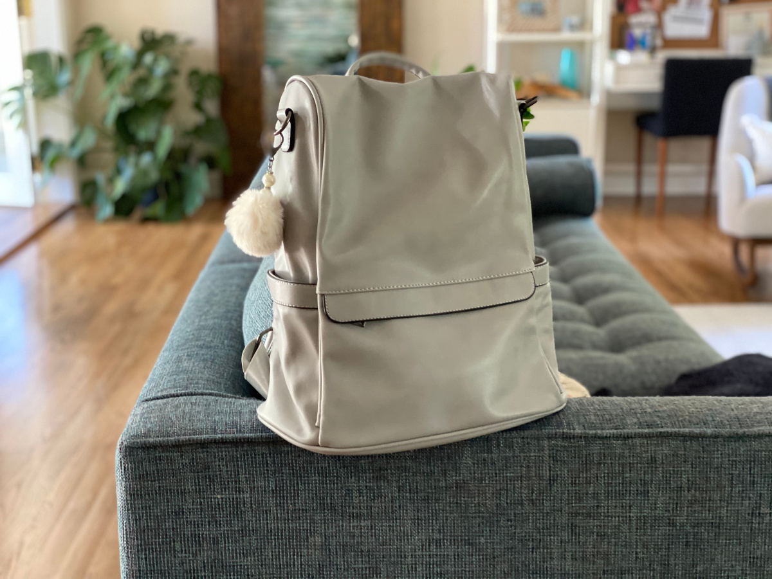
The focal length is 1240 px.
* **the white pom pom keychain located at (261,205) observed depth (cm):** 114
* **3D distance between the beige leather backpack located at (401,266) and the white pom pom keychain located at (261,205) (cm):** 14
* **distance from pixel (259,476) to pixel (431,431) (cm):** 18
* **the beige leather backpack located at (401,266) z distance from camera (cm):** 112
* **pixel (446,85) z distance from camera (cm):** 115
